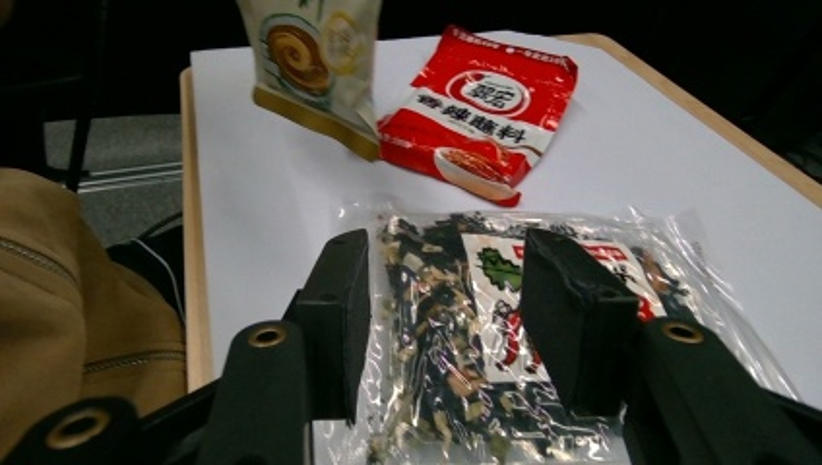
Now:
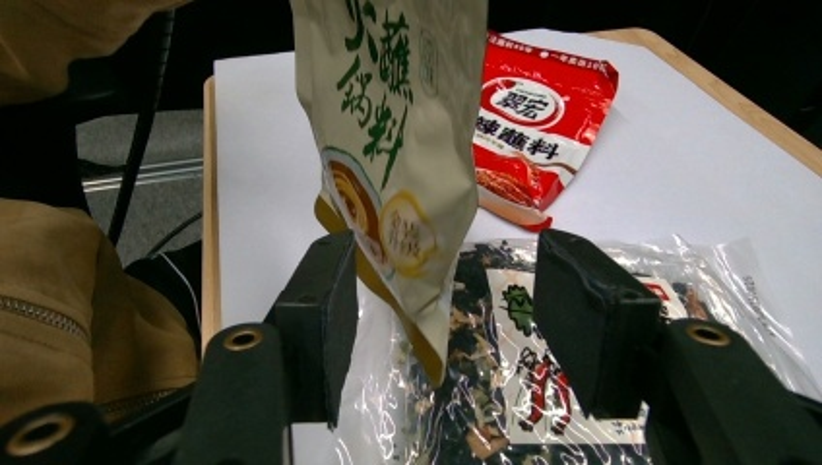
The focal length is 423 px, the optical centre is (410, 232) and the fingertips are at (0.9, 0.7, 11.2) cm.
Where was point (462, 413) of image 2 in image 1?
[443, 357]
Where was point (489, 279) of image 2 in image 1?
[464, 242]
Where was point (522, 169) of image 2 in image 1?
[492, 150]
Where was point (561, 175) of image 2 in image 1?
[528, 156]
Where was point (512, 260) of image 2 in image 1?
[486, 227]
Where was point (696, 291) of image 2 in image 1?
[651, 253]
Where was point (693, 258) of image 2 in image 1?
[647, 225]
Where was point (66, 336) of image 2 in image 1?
[58, 280]
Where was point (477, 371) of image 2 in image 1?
[456, 320]
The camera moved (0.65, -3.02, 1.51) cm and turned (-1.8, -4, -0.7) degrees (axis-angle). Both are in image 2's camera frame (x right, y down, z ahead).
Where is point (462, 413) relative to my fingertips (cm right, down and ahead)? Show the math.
Same point in image 1: (443, 357)
Lens distortion: small
Corrected for the turn = (443, 357) rotated by (1.8, 4, 0.7) degrees = (471, 344)
Shift in y = 344 - 413 = -69 px
Pixels from centre = 344 - 232 = 112 px
Depth = (focal length * move down - pixels from centre * move ahead) / shift = (423 * (-3.02) - 112 * 1.51) / (-69) = (-1277.46 - 169.12) / (-69) = -1446.58 / (-69) = 21.0 cm
Right of the camera = (x - centre x) * depth / focal length = (462 - 410) * 21.0 / 423 = 2.6 cm
Down from the camera = (y - centre y) * depth / focal length = (413 - 232) * 21.0 / 423 = 9.0 cm
Offset = (right, down, depth) - fingertips = (2.6, 9.0, 21.0) - (0.9, 0.7, 11.2) = (1.7, 8.3, 9.8) cm
Between the fingers? no
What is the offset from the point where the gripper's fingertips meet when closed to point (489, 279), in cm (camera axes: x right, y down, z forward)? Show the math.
Same point in image 1: (464, 242)
Lens distortion: small
Corrected for the turn = (464, 242) rotated by (1.8, 4, 0.7) degrees = (494, 230)
Shift in y = 230 - 279 = -49 px
Pixels from centre = 230 - 232 = -2 px
Depth = (focal length * move down - pixels from centre * move ahead) / shift = (423 * (-3.02) - (-2) * 1.51) / (-49) = (-1277.46 - (-3.02)) / (-49) = -1274.44 / (-49) = 26.0 cm
Right of the camera = (x - centre x) * depth / focal length = (489 - 410) * 26.0 / 423 = 4.9 cm
Down from the camera = (y - centre y) * depth / focal length = (279 - 232) * 26.0 / 423 = 2.9 cm
Offset = (right, down, depth) - fingertips = (4.9, 2.9, 26.0) - (0.9, 0.7, 11.2) = (4.0, 2.2, 14.8) cm
Between the fingers? no
